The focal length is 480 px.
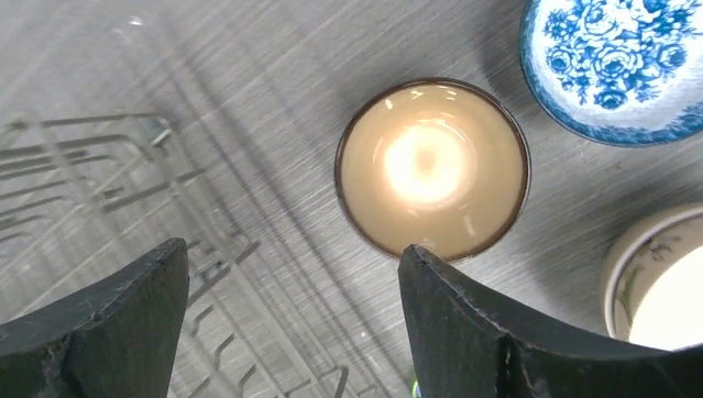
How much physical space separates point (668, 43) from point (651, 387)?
0.307 m

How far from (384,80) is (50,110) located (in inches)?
11.18

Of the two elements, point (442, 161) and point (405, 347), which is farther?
point (405, 347)

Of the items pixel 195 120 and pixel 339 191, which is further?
pixel 195 120

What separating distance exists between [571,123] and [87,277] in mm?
400

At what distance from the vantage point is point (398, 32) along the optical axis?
12.88 inches

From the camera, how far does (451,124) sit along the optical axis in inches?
12.38

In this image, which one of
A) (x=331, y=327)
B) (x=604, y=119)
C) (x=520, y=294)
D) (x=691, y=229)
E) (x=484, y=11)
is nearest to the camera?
(x=691, y=229)

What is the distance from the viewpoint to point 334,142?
0.350 meters

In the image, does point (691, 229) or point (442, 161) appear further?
point (442, 161)

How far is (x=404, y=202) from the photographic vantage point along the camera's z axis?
0.324 meters

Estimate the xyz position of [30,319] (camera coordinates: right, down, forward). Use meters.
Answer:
(-0.058, 0.022, 0.081)

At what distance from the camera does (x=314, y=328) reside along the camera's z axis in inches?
15.08

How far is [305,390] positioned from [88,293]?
0.335m

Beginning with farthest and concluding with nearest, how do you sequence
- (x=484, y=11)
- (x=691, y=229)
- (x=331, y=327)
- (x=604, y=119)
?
(x=331, y=327)
(x=484, y=11)
(x=604, y=119)
(x=691, y=229)

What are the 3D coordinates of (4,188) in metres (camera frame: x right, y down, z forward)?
(-0.319, -0.009, 0.404)

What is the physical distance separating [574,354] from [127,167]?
384mm

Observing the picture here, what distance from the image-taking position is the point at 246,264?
0.382 metres

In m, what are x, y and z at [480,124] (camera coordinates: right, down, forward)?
(0.077, -0.045, 0.297)

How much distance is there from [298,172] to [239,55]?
9.8cm

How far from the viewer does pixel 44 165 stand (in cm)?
39.2

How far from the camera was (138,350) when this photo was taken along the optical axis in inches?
3.92

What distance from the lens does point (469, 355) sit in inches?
3.63
